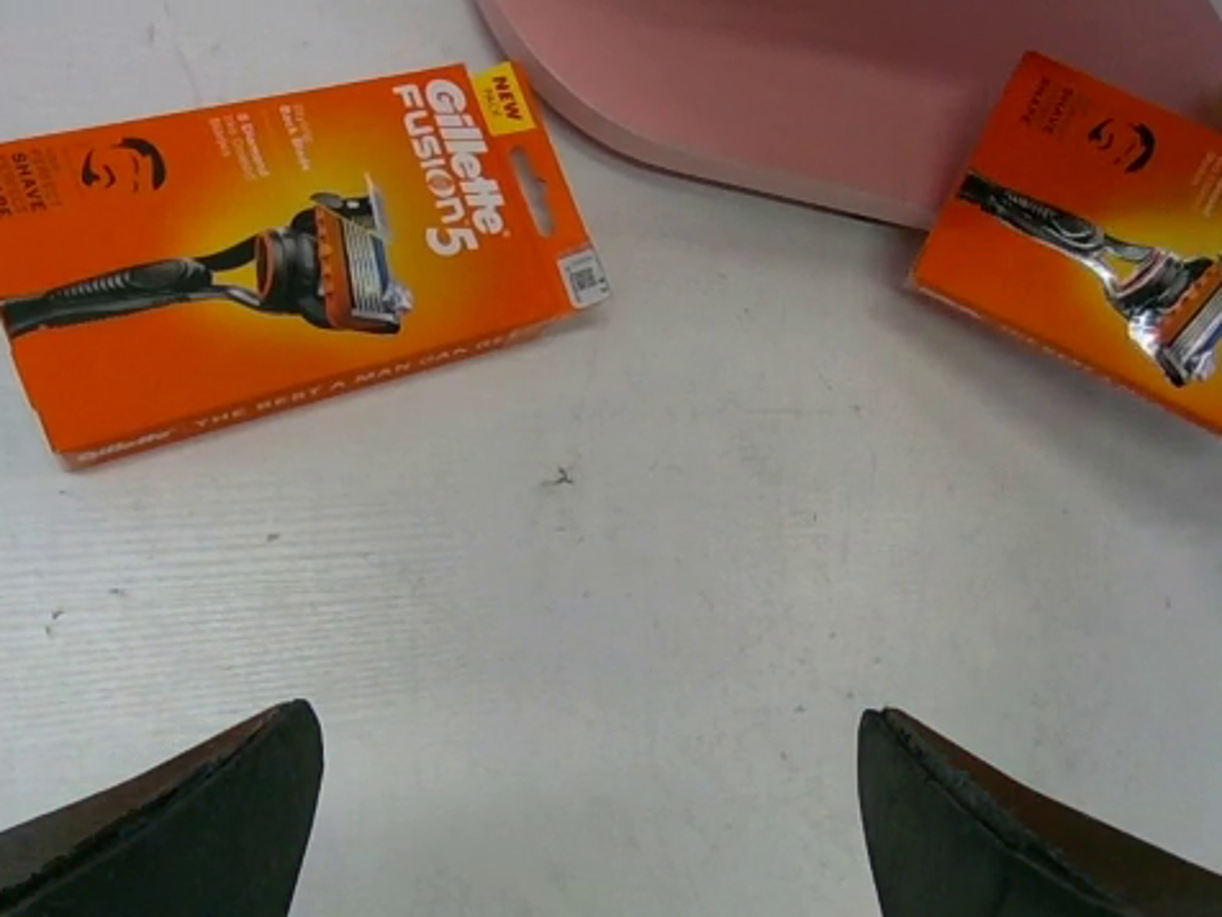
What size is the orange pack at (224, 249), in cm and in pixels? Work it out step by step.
True size ≈ 19.6 cm
Endpoints: (0, 314), (553, 156)
Size in pixels = √((553 − 0)² + (314 − 156)²) = 575 px
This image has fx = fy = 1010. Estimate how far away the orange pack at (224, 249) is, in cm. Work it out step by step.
Depth = focal length × true size / size in pixels = 1010 × 19.6 / 575 = 34.4 cm
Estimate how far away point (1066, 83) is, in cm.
40.4
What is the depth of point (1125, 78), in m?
0.475
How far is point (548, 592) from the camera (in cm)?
37.9
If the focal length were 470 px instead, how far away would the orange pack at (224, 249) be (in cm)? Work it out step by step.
Depth = focal length × true size / size in pixels = 470 × 19.6 / 575 = 16.0 cm
